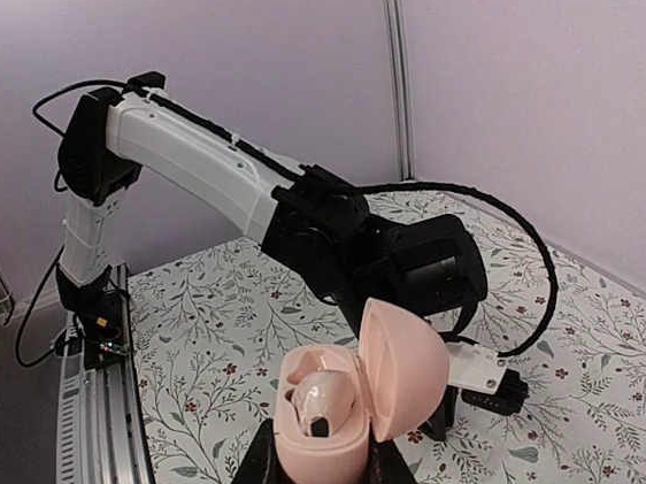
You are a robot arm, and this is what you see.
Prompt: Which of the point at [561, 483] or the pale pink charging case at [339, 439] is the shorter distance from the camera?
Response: pale pink charging case at [339, 439]

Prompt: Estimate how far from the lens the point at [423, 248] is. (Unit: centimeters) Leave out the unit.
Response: 27

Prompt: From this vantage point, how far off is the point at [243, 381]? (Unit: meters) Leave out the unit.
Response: 0.47

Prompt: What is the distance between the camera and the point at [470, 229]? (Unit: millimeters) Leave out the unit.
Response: 718

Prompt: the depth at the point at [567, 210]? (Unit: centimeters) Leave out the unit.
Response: 60

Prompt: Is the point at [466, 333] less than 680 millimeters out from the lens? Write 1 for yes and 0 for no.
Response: 1

